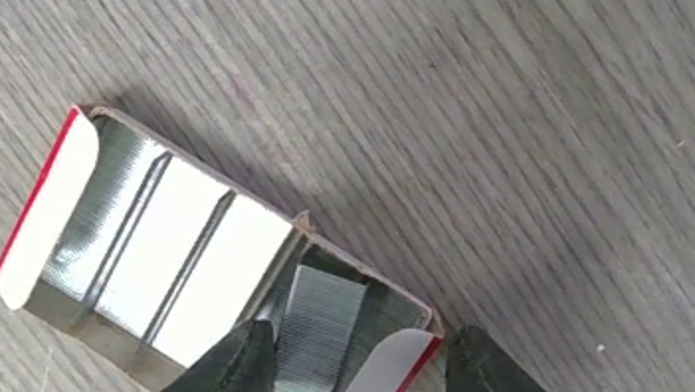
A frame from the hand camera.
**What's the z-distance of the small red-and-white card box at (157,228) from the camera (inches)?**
6.0 inches

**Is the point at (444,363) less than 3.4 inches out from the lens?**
no

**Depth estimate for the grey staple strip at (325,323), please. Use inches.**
5.9 inches

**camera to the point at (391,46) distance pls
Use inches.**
5.5 inches

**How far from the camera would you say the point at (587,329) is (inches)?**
5.8 inches

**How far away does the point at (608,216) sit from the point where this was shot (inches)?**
5.5 inches

